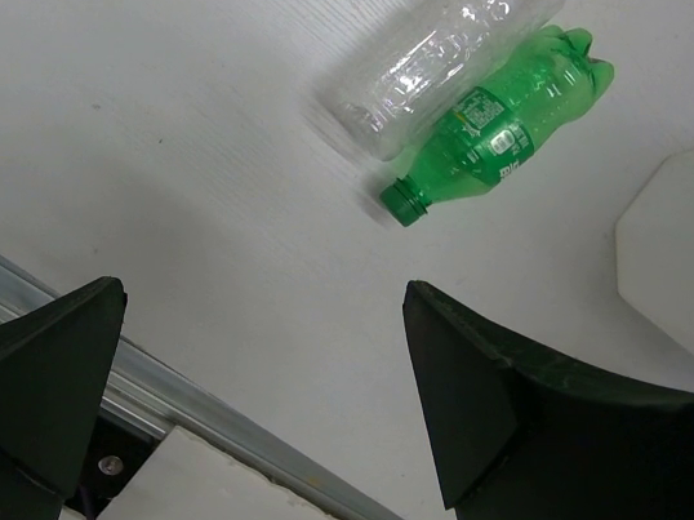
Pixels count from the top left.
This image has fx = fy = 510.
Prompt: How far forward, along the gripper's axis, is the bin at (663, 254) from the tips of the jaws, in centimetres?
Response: 12.9 centimetres

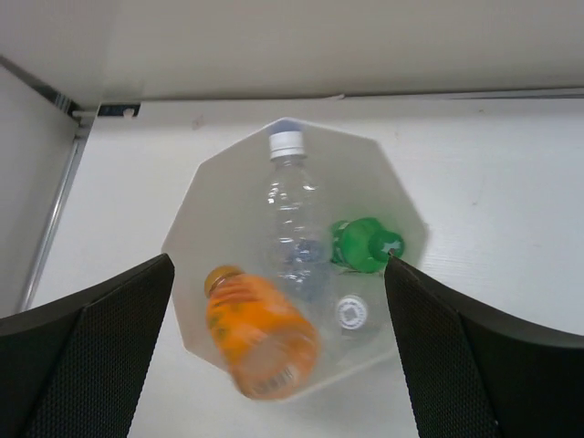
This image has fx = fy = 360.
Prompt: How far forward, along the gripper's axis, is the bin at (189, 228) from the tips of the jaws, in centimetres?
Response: 11.8 centimetres

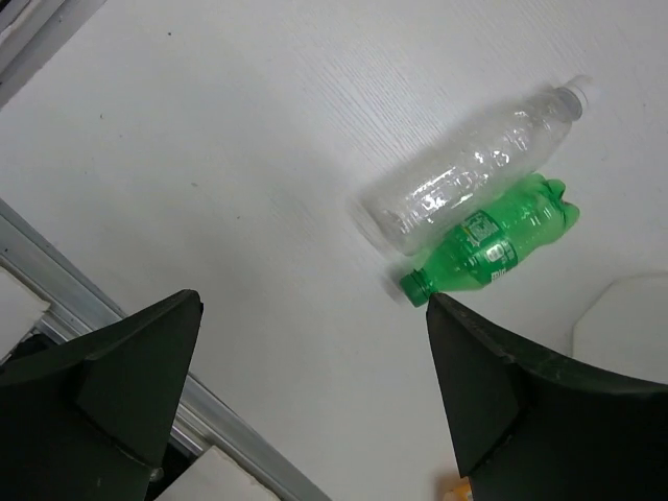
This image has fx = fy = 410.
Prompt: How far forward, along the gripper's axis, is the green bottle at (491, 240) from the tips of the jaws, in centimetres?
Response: 14.2 centimetres

